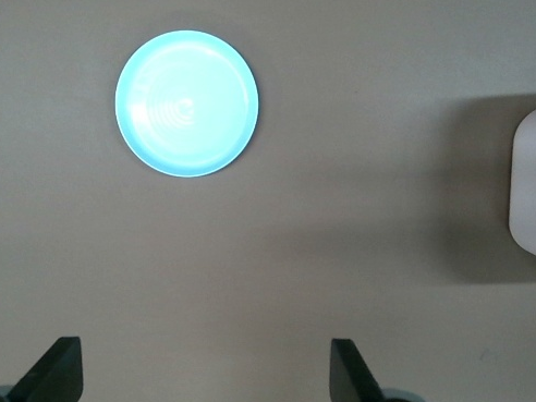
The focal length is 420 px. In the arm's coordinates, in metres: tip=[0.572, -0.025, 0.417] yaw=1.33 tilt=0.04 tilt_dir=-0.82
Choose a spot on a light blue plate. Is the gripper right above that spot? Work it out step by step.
Light blue plate: at (187, 101)
Spot straight below the gripper: (231, 212)
Offset right in the picture ~ -0.054 m
Offset up in the picture ~ 0.148 m
Picture right, in the arm's axes = (cos(yaw), sin(yaw)) = (cos(1.33), sin(1.33)) = (0.238, 0.971)
Picture up, in the arm's axes = (-sin(yaw), cos(yaw)) = (-0.971, 0.238)
Move = offset right * picture right + offset up * picture up = -0.054 * (0.238, 0.971) + 0.148 * (-0.971, 0.238) = (-0.157, -0.017) m
New position = tip + move = (0.572, -0.025) + (-0.157, -0.017) = (0.415, -0.042) m
Distance to move = sqrt((-0.157)**2 + (-0.017)**2) = 0.158 m
Lined up (within 0.02 m)? 0.158 >= 0.02, so no
